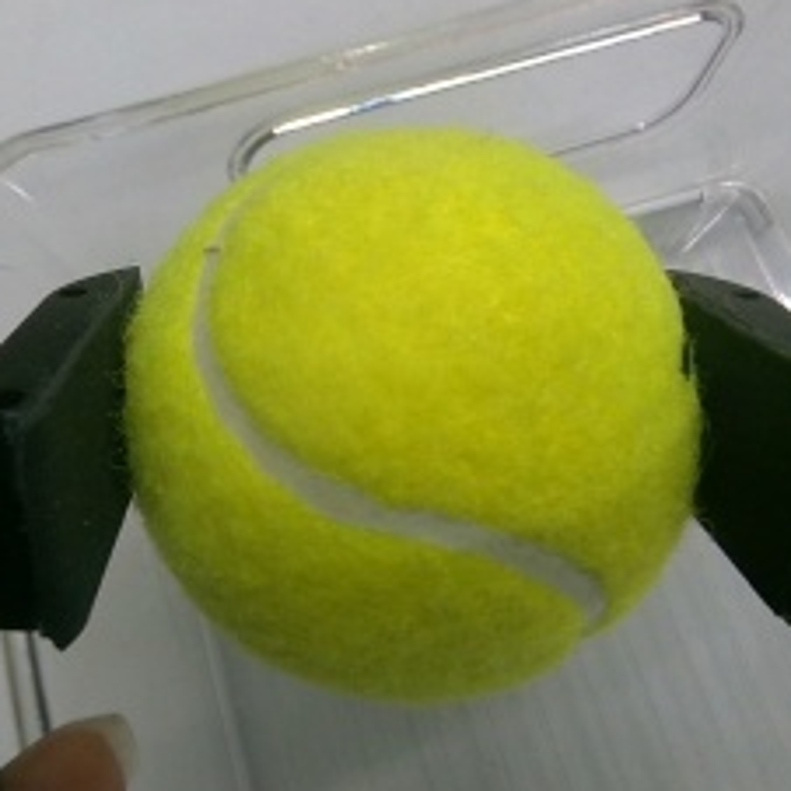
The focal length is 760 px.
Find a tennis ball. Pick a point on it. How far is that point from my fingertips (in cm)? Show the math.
Where the fingertips would meet: pixel (383, 355), depth ≈ 10.8 cm
Tennis ball: pixel (414, 414), depth ≈ 7.7 cm
Forward = object depth - fingertip depth = 7.7 - 10.8 = -3.1 cm
Right of the fingertips ≈ 0.2 cm
Down from the fingertips ≈ 0.7 cm
Straight-line distance = √(forward² + right² + down²) = √((-3.1)² + 0.2² + 0.7²) = 3.2 cm
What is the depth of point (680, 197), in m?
0.179
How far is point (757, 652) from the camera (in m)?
0.148
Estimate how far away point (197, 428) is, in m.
0.085
